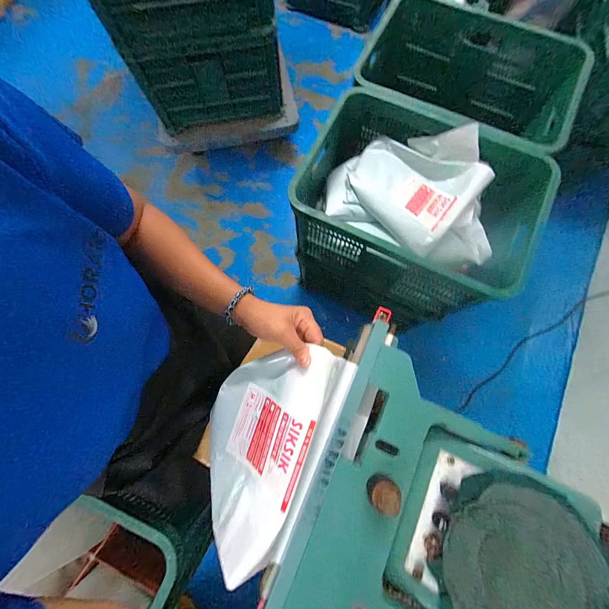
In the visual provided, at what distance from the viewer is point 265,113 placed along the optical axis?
107.3 centimetres

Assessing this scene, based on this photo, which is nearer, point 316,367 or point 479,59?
point 316,367

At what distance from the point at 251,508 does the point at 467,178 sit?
0.771 metres

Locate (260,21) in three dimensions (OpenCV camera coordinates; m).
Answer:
(-0.136, -0.872, 0.815)

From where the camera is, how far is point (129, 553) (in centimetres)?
52.5

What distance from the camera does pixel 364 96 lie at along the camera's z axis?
0.645 m

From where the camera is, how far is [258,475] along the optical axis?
1.053 feet

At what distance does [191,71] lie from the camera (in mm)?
924

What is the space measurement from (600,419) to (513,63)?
3.637 ft

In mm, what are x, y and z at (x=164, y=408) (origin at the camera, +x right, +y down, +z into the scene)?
(-218, 161, 412)

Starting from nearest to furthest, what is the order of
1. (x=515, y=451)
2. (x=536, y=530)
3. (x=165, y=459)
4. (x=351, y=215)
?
(x=536, y=530)
(x=515, y=451)
(x=165, y=459)
(x=351, y=215)

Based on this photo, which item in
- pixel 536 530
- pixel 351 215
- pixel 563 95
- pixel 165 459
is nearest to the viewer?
pixel 536 530

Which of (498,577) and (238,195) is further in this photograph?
(238,195)

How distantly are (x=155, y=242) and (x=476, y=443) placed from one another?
459 millimetres

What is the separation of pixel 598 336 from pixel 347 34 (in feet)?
6.269

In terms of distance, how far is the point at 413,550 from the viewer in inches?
11.54

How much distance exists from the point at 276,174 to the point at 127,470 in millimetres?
1235

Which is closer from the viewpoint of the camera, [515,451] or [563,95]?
[515,451]

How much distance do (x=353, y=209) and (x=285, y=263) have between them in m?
0.541

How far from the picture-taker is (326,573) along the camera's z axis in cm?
28.6

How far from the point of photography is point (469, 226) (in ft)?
2.217

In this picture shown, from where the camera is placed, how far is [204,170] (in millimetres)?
1229

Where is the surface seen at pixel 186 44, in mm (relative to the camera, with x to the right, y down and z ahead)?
(-377, -832, 848)
